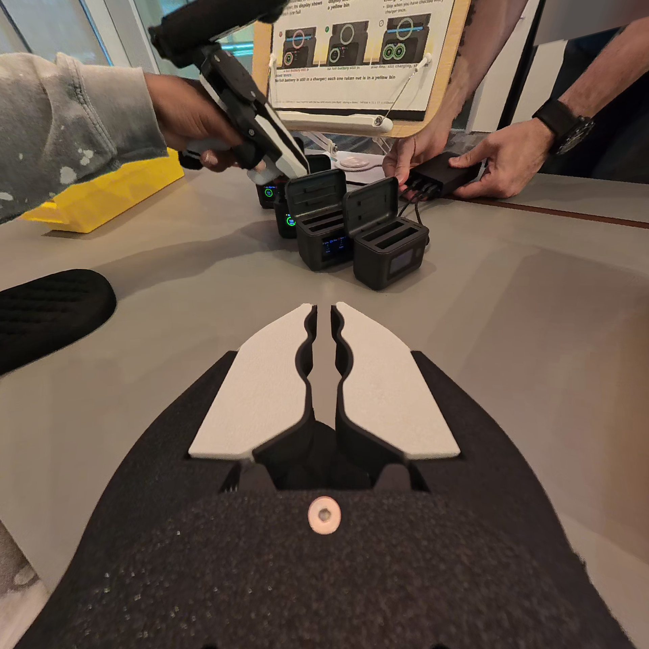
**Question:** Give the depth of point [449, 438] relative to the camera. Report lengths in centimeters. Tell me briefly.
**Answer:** 6.7 centimeters or so.

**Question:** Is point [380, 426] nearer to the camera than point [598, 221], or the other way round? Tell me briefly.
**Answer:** I'd say point [380, 426].

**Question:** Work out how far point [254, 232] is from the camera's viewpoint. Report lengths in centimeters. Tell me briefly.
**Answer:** Its depth is about 41.1 centimeters.

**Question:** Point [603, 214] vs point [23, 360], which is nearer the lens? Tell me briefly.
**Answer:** Point [23, 360] is in front.

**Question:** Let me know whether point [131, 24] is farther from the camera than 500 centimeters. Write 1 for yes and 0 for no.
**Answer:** 0

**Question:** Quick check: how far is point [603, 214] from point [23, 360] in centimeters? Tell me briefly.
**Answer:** About 71.5 centimeters.

